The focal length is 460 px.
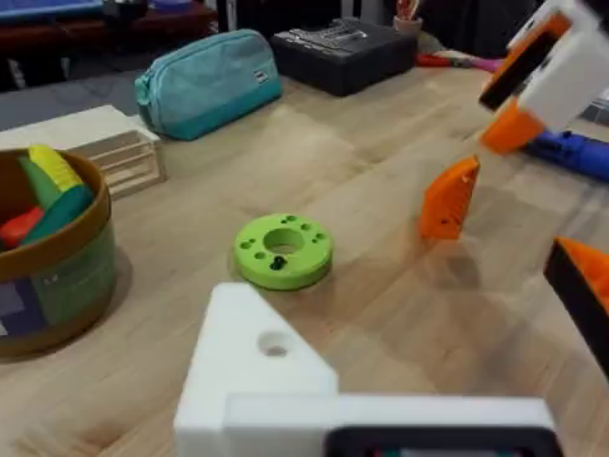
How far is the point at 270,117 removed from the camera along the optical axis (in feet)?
2.215

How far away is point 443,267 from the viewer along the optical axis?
1.404ft

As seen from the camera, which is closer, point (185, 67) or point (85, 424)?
point (85, 424)

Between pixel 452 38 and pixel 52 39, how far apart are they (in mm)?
1244

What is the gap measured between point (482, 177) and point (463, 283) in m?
0.204

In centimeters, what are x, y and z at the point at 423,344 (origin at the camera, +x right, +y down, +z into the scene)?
(9.3, 9.1, 35.6)

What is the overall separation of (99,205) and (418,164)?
1.276 ft

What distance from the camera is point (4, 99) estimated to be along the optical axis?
1352 mm

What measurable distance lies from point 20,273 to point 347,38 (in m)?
0.656

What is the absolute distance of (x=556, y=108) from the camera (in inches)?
11.68

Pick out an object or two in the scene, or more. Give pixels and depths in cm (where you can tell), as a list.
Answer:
- bare white holder [253,370]
- blue screwdriver [600,158]: 54.1 cm
- bucket [10,255]: 28.2 cm
- lime-green ring [283,248]

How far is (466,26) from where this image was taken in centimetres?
156.4

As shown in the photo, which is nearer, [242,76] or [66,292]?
[66,292]

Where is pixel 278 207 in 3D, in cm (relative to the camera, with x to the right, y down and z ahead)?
(-2.7, -2.2, 49.7)

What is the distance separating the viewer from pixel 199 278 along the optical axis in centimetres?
40.8

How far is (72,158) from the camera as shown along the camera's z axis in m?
0.375

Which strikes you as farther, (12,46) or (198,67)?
(12,46)

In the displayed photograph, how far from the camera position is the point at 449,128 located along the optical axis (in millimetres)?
668
